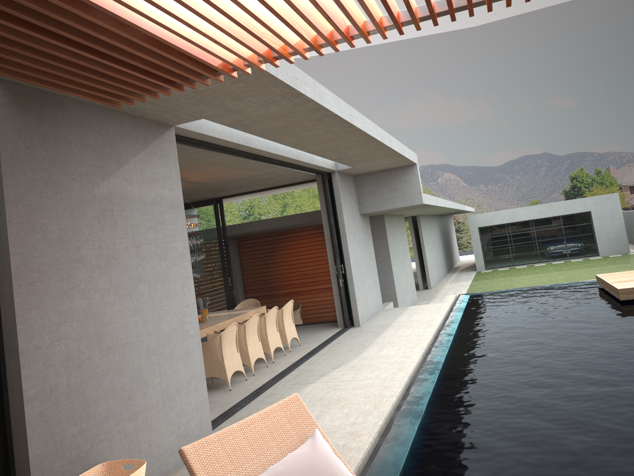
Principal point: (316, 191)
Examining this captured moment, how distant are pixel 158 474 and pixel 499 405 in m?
3.23

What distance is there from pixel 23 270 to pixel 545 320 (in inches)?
319

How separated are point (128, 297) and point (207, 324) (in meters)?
4.37

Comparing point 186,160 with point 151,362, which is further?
point 186,160

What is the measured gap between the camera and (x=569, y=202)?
1015 inches

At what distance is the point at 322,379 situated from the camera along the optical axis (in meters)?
7.38

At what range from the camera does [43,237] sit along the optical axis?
12.9 ft

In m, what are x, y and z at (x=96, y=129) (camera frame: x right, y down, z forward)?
(-1.88, -0.53, 4.66)

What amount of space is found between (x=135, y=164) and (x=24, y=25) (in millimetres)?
2431

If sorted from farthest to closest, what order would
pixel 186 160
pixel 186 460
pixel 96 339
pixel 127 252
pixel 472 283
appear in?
pixel 472 283 → pixel 186 160 → pixel 127 252 → pixel 96 339 → pixel 186 460

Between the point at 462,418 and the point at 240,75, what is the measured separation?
3732mm

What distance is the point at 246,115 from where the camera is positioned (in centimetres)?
585

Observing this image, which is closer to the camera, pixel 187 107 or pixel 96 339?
pixel 96 339

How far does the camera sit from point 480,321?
990 cm

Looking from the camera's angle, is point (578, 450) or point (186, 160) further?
point (186, 160)

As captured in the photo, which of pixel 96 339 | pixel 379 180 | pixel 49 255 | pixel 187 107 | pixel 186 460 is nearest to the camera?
pixel 186 460

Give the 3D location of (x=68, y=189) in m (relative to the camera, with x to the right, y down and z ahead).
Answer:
(-1.92, -0.02, 4.24)

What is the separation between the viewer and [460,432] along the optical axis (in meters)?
4.80

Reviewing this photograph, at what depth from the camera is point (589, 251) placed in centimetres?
2556

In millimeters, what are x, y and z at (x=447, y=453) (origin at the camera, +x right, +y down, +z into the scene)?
(1053, 2104, 4398)

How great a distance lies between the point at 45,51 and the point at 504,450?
169 inches

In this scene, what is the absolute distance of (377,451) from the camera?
4.67 metres

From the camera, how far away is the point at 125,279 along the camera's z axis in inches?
185
